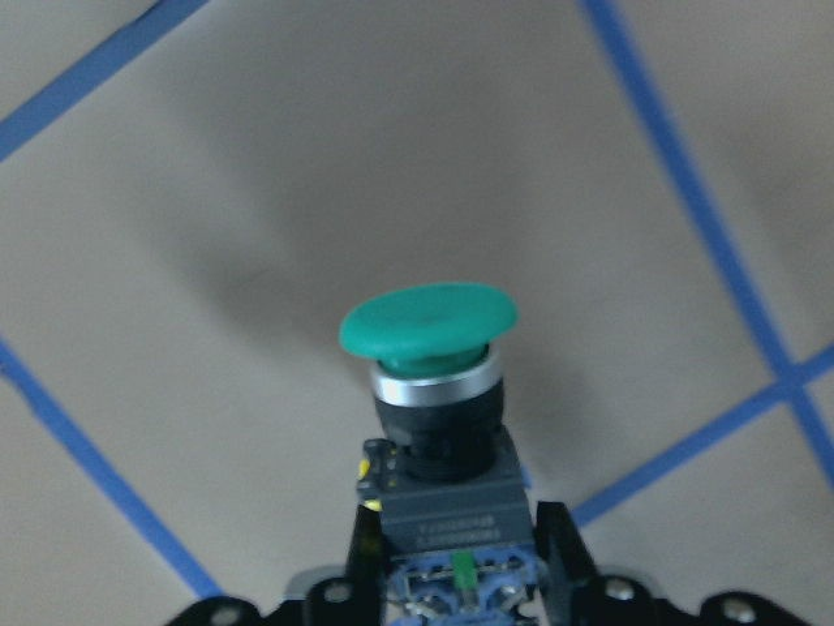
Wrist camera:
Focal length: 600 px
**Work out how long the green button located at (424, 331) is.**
Around 0.044 meters.

